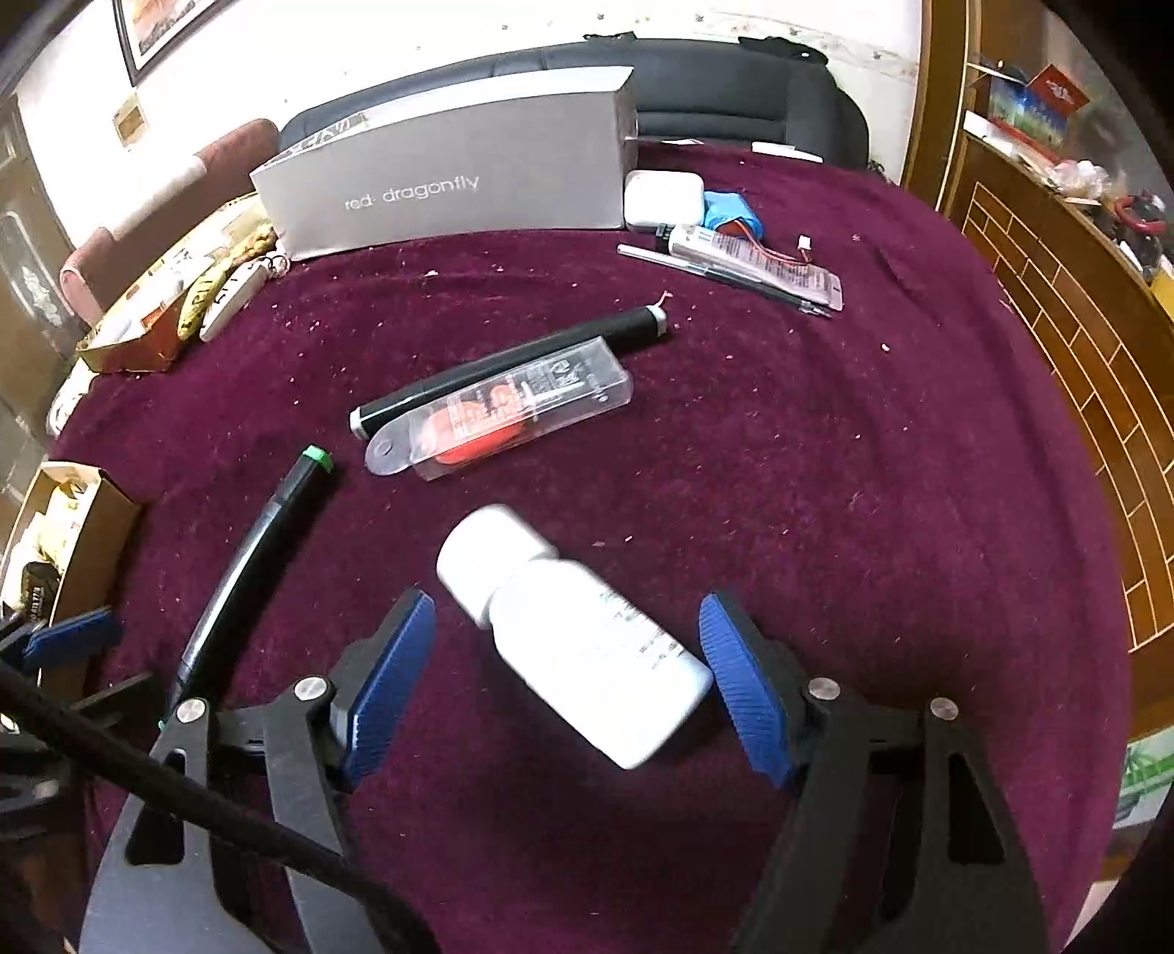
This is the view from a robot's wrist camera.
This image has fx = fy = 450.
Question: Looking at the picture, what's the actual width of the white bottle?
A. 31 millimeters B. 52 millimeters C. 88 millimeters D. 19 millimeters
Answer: A.

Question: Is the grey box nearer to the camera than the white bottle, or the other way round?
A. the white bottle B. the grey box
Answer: A.

